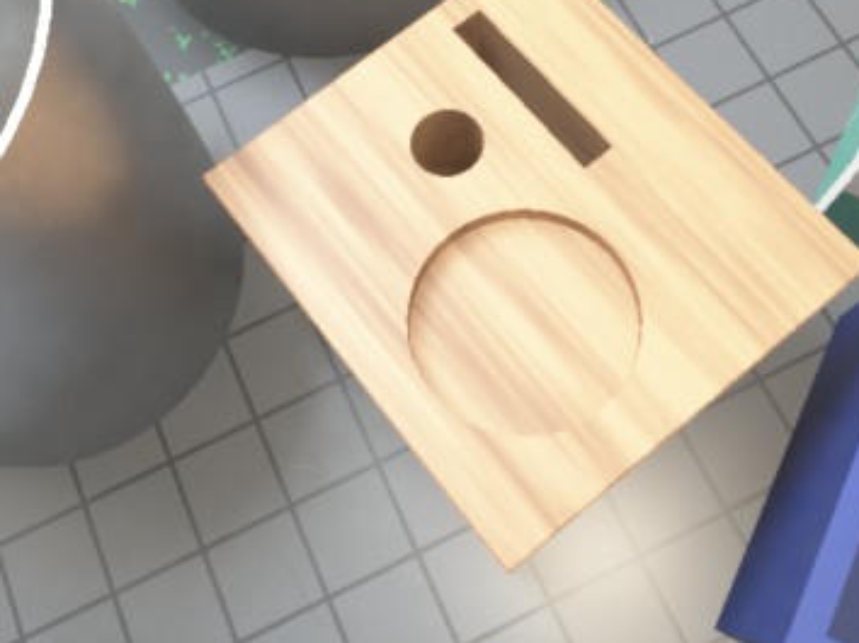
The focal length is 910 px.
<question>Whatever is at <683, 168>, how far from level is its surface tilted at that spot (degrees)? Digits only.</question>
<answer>0</answer>
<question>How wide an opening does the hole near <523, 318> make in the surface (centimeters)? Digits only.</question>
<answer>4.7</answer>
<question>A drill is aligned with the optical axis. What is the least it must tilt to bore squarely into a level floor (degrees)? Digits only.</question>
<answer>16</answer>
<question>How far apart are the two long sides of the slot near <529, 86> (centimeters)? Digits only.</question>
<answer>0.8</answer>
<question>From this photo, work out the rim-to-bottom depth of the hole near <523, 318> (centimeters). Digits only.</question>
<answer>0.6</answer>
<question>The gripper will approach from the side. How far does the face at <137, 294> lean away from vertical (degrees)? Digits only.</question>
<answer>2</answer>
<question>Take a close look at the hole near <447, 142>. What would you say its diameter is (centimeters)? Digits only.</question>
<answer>1.6</answer>
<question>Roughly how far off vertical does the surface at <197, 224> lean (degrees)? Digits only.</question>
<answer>2</answer>
